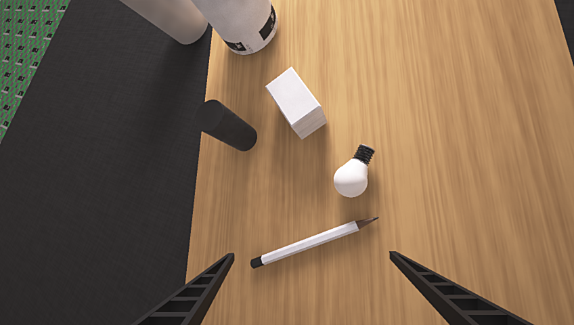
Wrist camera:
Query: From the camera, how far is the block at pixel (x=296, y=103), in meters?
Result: approximately 0.188 m
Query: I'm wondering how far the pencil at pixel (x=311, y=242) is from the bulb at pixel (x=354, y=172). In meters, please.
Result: approximately 0.068 m
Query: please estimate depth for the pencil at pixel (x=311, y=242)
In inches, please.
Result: approximately 7.3 in
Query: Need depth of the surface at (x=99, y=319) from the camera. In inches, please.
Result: approximately 9.8 in
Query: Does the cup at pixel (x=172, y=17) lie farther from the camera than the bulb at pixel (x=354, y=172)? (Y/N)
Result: Y
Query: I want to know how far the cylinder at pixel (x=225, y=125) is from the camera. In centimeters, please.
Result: approximately 18.3 cm
